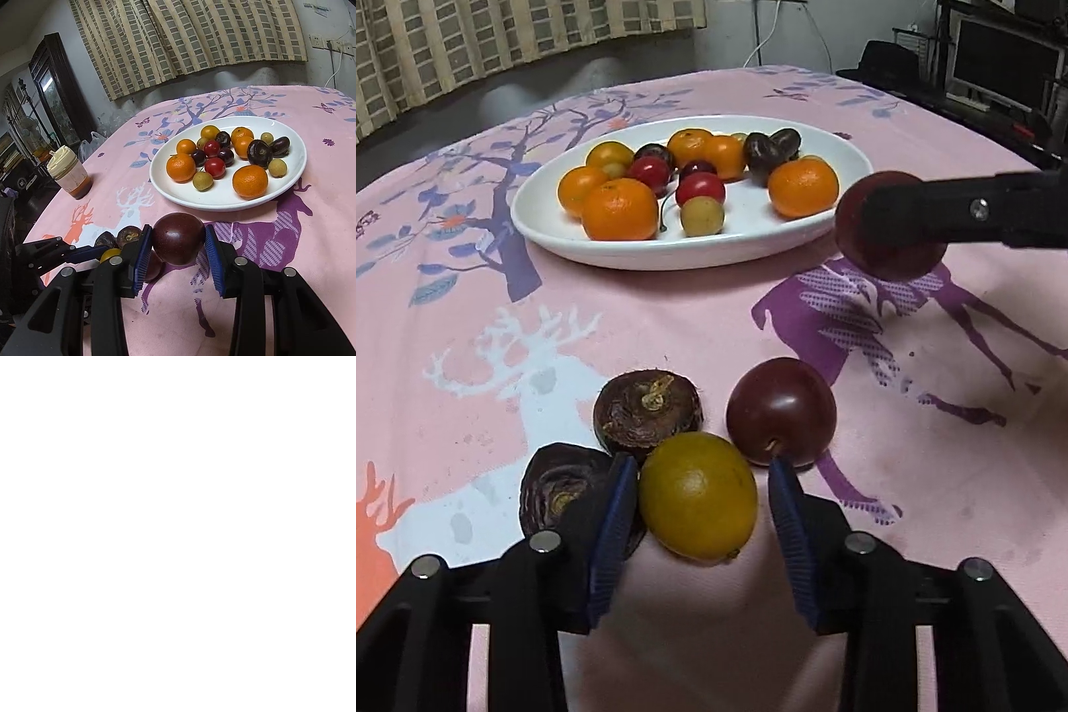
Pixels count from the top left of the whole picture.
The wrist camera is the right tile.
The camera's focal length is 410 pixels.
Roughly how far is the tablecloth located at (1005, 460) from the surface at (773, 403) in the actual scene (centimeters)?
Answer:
Approximately 10.8 centimetres
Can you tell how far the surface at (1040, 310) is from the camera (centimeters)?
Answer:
Approximately 19.0 centimetres
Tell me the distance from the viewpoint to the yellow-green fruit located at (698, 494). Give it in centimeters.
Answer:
Approximately 10.7 centimetres
